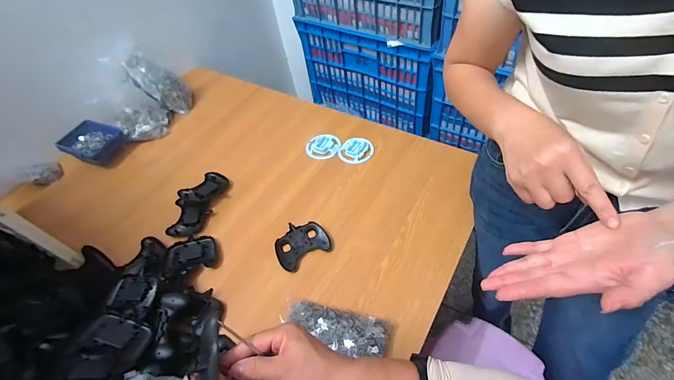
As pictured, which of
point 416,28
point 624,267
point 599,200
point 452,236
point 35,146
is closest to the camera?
point 624,267

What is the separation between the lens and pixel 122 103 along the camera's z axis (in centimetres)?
131.2

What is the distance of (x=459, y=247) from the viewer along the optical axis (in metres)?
0.74

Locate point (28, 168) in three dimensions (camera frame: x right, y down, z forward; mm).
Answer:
(-1083, -74, 1243)

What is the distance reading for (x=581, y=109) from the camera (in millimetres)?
408

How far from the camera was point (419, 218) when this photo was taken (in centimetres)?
81.5

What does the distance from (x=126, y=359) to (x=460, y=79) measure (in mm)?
787

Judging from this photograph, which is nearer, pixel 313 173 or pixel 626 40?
pixel 626 40

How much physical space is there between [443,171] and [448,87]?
33.4cm

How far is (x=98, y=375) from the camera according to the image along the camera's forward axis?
0.61 metres

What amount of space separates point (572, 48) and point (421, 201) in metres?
0.52

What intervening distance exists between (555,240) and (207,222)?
836mm

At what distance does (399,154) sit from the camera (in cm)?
97.3

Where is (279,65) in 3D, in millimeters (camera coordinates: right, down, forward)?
(-360, -794, 2144)

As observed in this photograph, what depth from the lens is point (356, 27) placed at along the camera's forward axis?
128.6 centimetres

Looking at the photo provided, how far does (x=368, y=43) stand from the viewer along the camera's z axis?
1312mm

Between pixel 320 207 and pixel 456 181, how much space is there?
0.37m

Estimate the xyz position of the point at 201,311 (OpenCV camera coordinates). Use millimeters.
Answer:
(-287, 261, 730)

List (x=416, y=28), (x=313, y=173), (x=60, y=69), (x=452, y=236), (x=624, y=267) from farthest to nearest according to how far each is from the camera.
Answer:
1. (x=60, y=69)
2. (x=416, y=28)
3. (x=313, y=173)
4. (x=452, y=236)
5. (x=624, y=267)

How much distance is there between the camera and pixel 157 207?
100.8 cm

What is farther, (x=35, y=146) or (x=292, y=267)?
(x=35, y=146)

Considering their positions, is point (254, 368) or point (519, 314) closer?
point (254, 368)

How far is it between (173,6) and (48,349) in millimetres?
1568
